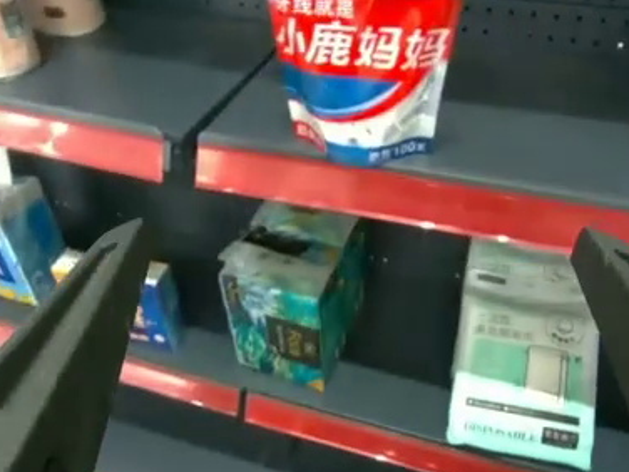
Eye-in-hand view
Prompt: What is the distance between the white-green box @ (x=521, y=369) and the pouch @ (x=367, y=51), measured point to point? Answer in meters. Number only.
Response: 0.451

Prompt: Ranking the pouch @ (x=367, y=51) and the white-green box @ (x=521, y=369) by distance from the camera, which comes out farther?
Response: white-green box

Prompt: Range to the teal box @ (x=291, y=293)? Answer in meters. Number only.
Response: 0.625

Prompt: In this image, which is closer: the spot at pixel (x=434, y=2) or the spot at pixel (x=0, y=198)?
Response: spot at pixel (x=434, y=2)

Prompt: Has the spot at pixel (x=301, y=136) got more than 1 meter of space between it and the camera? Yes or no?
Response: No

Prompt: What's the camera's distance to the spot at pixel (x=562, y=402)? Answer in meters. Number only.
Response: 0.653

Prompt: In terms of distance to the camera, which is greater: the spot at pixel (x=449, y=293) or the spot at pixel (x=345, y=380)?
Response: spot at pixel (x=449, y=293)

